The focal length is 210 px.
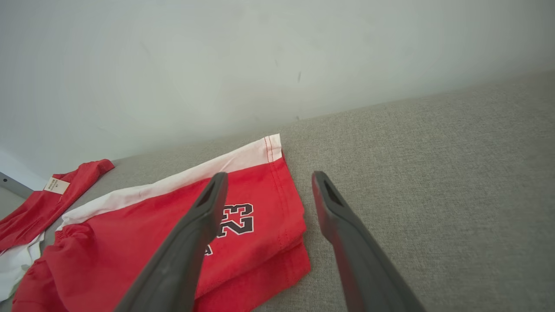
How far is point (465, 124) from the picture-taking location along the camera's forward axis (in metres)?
0.206

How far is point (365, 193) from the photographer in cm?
18.5

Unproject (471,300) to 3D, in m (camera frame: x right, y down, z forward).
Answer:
(0.112, 0.085, 0.115)

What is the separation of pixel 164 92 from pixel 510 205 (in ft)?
1.790

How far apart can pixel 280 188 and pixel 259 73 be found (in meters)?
0.276

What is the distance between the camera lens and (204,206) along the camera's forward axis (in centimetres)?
8.3

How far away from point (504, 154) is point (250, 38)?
14.23 inches

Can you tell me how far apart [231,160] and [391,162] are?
16.0 cm

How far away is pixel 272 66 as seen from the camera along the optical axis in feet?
1.285

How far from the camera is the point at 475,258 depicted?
0.420 ft

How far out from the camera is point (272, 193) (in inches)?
7.83

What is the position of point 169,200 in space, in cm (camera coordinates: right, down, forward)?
(-11.8, 5.2, 23.0)

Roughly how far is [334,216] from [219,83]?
1.345 feet

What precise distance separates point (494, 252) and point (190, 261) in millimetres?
177

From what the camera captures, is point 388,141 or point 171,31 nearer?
point 388,141

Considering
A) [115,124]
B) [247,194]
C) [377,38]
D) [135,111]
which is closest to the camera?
[247,194]

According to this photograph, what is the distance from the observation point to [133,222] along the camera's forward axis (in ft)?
0.701

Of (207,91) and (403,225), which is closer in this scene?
(403,225)

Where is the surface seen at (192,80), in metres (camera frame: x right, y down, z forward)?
(-0.174, -0.147, 0.431)

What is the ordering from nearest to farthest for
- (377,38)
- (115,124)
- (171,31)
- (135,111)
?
1. (377,38)
2. (171,31)
3. (135,111)
4. (115,124)

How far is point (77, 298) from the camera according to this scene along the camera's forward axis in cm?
15.0

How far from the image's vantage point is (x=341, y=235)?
0.073 m
